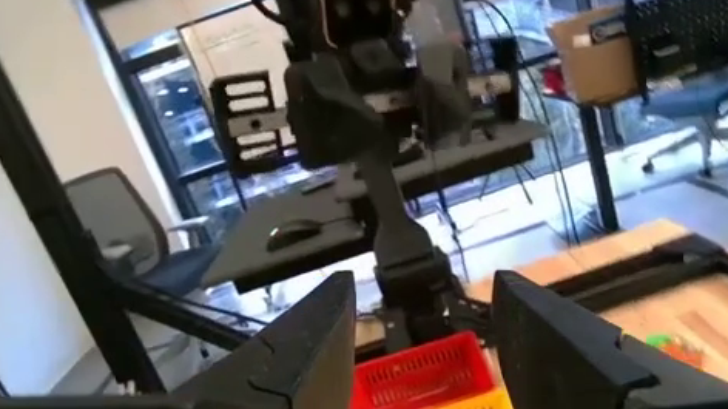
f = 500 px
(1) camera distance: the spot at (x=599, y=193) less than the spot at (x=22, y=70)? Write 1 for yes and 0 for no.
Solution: 1
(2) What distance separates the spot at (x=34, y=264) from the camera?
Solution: ~304 cm
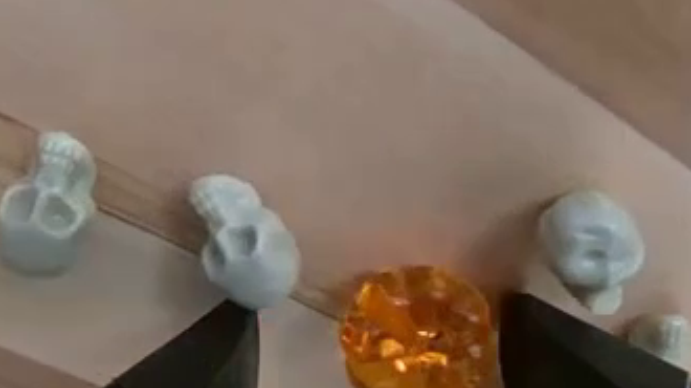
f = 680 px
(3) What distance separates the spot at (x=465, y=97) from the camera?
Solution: ~9 cm
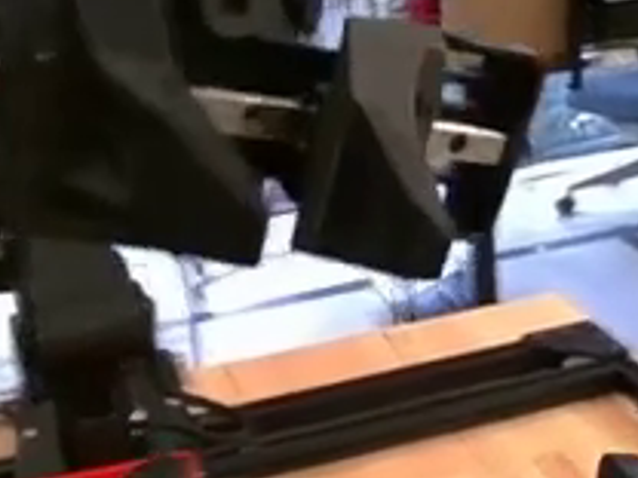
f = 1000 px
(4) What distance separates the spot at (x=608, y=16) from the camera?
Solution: ~227 cm
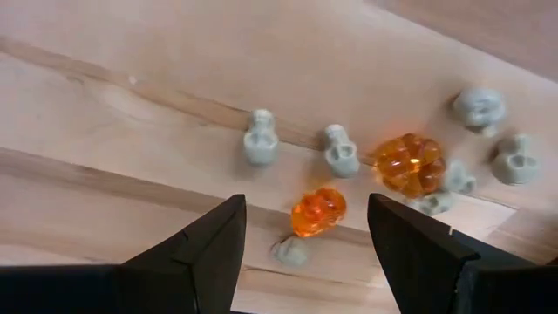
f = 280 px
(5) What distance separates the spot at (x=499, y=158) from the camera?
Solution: ~11 cm
